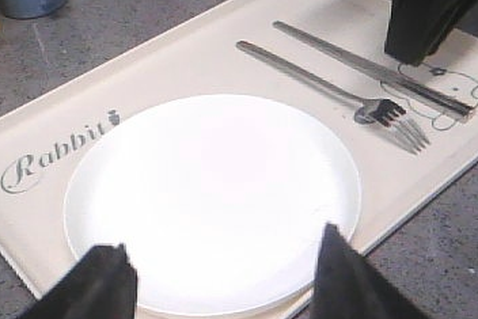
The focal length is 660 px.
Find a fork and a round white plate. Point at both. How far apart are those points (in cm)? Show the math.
Fork: pixel (387, 113), depth ≈ 47.5 cm
Round white plate: pixel (217, 188), depth ≈ 43.3 cm
Difference in the image plane ≈ 13.1 cm
Depth difference = 47.5 - 43.3 = 4.2 cm
Straight-line distance = sqrt(difference in the image plane^2 + depth difference^2) = sqrt(13.1^2 + 4.2^2) = 13.8 cm
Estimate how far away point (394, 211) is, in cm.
41.3
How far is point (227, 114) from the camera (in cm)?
47.3
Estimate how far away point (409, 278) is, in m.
0.379
